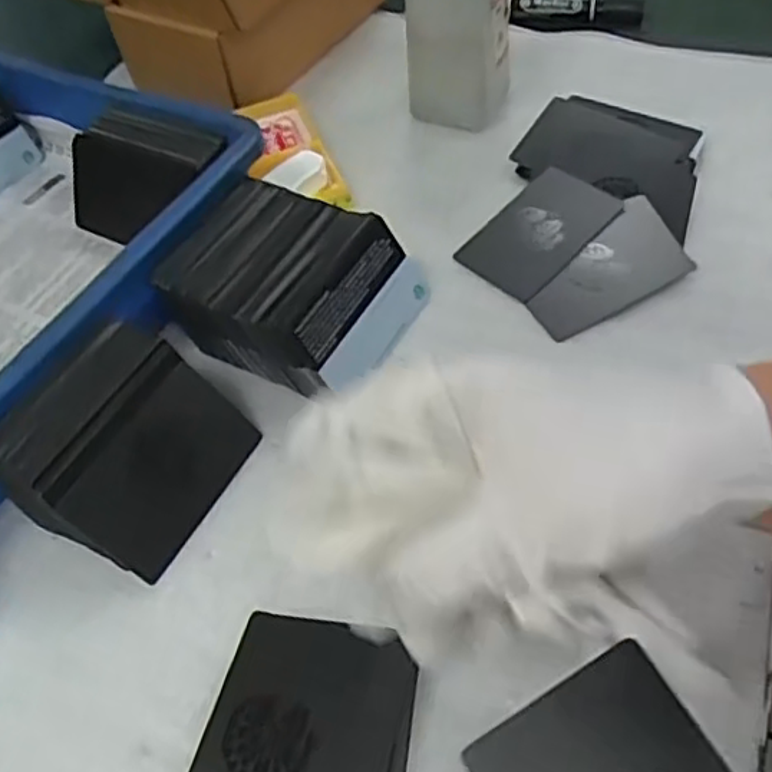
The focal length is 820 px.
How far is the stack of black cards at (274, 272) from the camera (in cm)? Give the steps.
Endpoints: (210, 212), (379, 365)
True size: about 11.5 cm
Size in pixels = sqrt((379 - 210)^2 + (365 - 212)^2) = 228 px
Depth = focal length * true size / size in pixels = 820 * 11.5 / 228 = 41.4 cm
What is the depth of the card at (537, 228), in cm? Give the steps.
Endpoints: (487, 282), (589, 184)
True size: about 8.0 cm
Size in pixels = sqrt((589 - 487)^2 + (282 - 184)^2) = 141 px
Depth = focal length * true size / size in pixels = 820 * 8.0 / 141 = 46.5 cm
